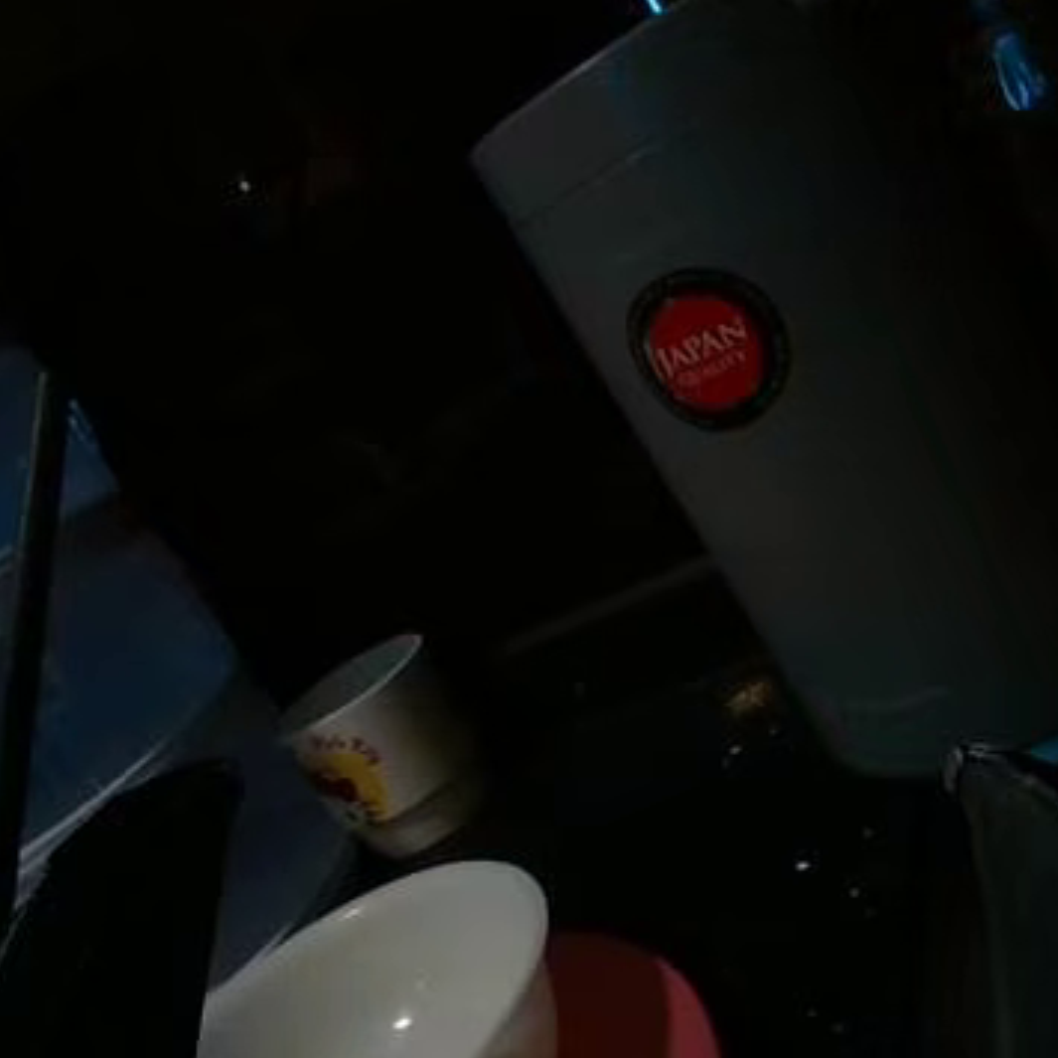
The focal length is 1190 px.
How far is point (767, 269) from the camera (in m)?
0.32
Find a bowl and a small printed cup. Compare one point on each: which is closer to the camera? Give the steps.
Bowl: at (409, 993), depth ≈ 38.5 cm
Small printed cup: at (382, 752), depth ≈ 54.0 cm
Depths: 38.5 < 54.0
Closer: bowl
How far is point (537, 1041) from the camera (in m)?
0.30
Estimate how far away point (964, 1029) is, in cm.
30.2
